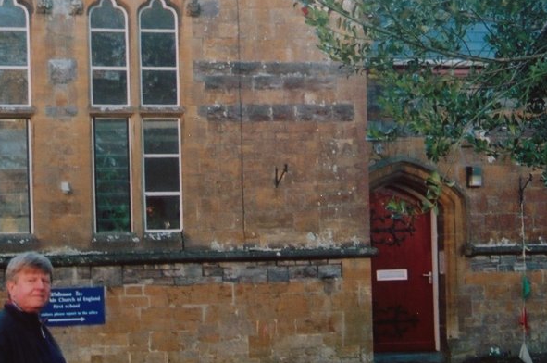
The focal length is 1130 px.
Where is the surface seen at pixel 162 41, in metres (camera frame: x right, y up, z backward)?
(-1.60, 2.01, -16.42)

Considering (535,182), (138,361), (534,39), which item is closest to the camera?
(534,39)

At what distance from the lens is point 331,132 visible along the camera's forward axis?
16.7 metres

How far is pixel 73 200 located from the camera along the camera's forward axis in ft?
51.7

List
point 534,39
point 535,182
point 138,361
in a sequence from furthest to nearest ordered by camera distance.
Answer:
point 535,182
point 138,361
point 534,39

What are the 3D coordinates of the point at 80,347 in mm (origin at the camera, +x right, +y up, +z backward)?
(-2666, -2289, -15497)

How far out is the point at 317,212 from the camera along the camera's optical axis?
651 inches

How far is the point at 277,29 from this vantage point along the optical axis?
656 inches

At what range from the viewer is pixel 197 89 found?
1634 centimetres

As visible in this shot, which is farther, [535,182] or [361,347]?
[535,182]

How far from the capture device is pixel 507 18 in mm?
8338

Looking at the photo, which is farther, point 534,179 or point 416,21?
point 534,179

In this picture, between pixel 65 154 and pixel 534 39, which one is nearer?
pixel 534 39

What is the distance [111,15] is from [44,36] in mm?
1029

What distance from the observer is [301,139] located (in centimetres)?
1659

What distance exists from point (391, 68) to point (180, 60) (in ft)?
25.9

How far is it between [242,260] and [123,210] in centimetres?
184

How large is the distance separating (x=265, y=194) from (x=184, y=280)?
1.72 m

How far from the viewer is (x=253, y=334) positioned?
16.1 metres

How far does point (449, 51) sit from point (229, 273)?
8.50 metres

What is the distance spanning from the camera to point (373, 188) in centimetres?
1927

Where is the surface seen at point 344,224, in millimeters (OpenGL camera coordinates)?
(1048, -634, -16630)

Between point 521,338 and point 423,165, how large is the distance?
135 inches
